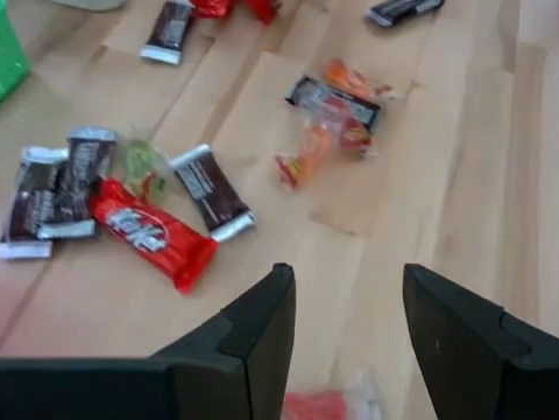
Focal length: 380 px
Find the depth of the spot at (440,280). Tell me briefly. Maybe 0.089 metres.
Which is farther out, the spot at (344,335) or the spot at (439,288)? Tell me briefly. The spot at (344,335), it's more distant.
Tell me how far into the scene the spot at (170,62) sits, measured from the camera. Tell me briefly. That's 0.329 metres.
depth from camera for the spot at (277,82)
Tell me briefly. It's about 0.320 metres away.
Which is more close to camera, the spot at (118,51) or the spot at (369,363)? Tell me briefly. The spot at (369,363) is closer.
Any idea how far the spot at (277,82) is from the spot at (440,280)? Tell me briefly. 0.265 metres
